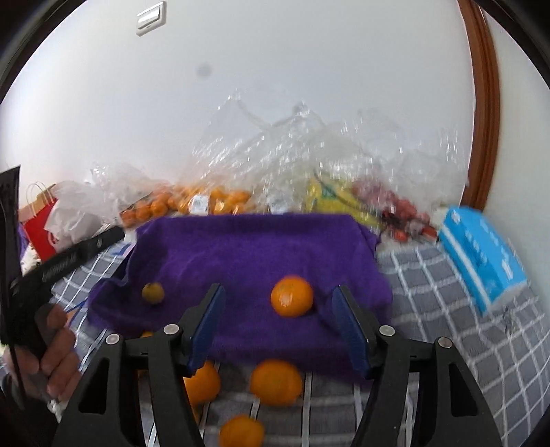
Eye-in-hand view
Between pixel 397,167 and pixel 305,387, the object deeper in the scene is pixel 397,167.
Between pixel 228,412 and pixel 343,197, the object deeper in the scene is pixel 343,197.
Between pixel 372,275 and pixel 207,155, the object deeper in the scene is pixel 207,155.
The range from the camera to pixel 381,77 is 299mm.
